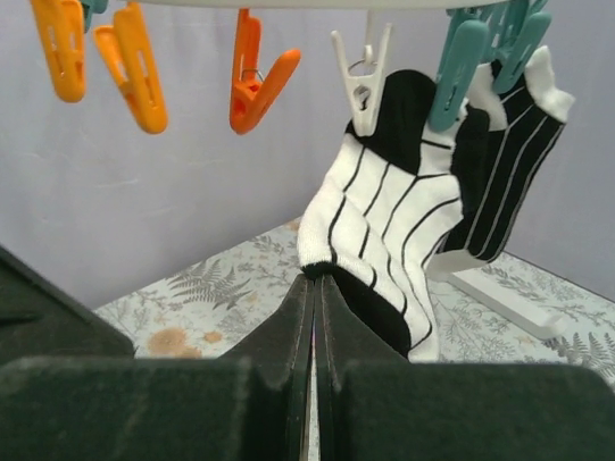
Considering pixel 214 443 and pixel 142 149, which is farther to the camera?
pixel 142 149

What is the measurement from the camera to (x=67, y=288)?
60.8cm

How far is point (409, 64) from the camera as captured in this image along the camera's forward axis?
76.8 cm

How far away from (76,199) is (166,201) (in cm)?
12.1

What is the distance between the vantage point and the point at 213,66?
62.2cm

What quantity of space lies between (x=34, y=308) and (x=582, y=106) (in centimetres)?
63.5

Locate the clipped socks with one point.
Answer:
(382, 223)

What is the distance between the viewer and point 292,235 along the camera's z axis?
74.4 cm

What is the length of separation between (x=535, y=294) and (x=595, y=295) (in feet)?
0.265

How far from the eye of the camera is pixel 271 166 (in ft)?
2.476

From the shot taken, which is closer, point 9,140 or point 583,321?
point 9,140

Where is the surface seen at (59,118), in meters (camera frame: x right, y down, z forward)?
(-0.292, -0.132, 0.528)

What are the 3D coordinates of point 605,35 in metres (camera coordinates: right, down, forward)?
(0.356, -0.233, 0.517)

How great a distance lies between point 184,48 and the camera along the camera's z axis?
588 millimetres

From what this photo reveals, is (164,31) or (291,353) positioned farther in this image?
(164,31)

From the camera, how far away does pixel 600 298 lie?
593mm

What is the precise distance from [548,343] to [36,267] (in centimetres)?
64.4

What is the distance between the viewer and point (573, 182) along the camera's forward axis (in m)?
0.602
